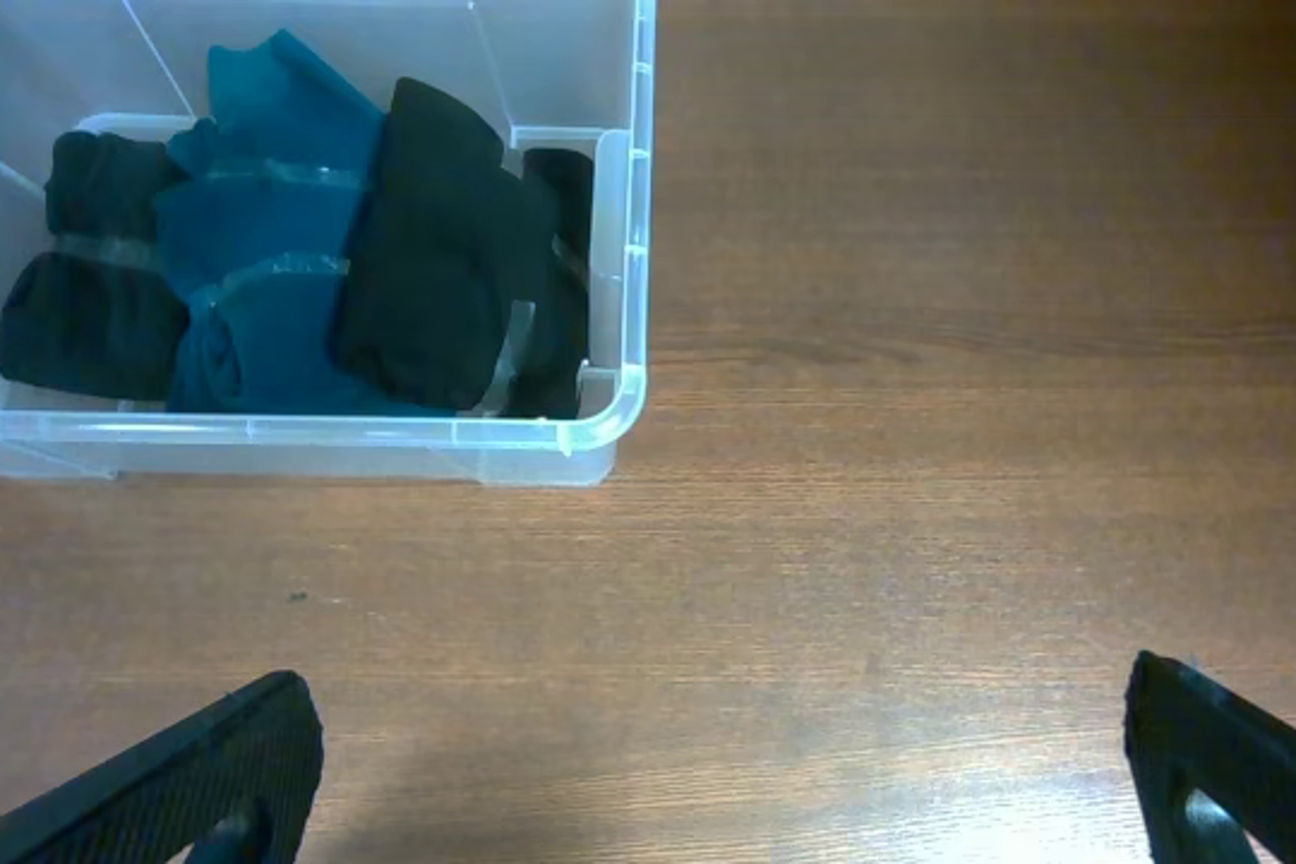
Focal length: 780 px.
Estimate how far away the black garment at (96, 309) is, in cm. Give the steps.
Real span ≈ 7.0 cm
Edges: (80, 391), (105, 264)
Apparent span = √((105 − 80)² + (391 − 264)²) = 129 px
Depth = focal length × real span / apparent span = 780 × 7.0 / 129 = 42.3 cm
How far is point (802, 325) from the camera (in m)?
0.481
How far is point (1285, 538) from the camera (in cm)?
44.9
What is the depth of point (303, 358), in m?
0.371
